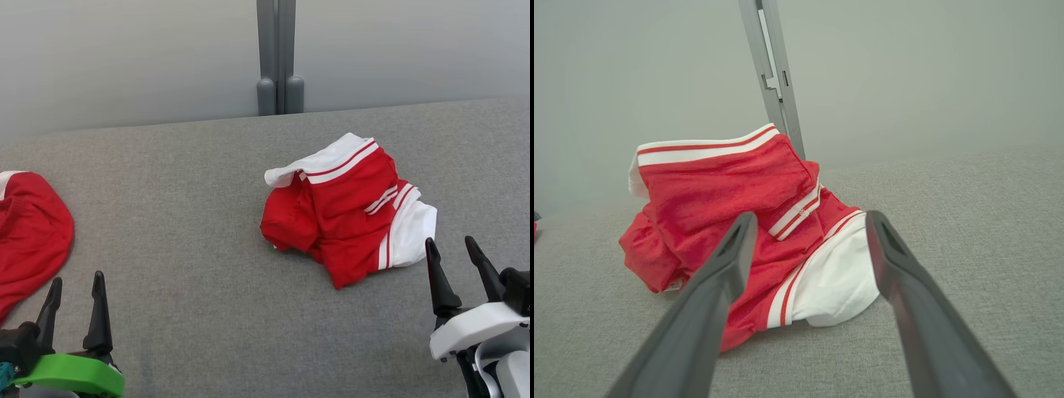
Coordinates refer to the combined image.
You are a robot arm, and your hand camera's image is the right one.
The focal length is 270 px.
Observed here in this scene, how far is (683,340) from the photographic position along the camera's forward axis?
0.199 feet

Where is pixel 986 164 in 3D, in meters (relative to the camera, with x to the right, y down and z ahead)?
(0.267, -0.048, 0.381)

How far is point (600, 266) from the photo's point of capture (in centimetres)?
33.1

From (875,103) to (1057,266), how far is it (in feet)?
1.75

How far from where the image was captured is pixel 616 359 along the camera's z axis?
223mm

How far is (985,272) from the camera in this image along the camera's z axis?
8.87 inches

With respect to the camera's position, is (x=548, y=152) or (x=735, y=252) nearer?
(x=735, y=252)

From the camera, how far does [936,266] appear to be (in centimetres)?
23.9

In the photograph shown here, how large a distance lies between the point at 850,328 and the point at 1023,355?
0.371 feet

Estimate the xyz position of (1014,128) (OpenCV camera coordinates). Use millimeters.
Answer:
(534, -174, 657)

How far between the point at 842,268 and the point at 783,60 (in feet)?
1.85

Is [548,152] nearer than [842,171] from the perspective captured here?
No

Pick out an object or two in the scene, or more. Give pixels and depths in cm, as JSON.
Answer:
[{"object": "garment", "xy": [723, 194], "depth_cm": 22.0}]

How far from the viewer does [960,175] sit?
0.36 m

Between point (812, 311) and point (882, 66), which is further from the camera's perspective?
point (882, 66)

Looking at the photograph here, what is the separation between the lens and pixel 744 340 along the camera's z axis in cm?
20.0

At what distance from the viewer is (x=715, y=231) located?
0.22 m

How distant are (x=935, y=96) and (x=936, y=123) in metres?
0.07
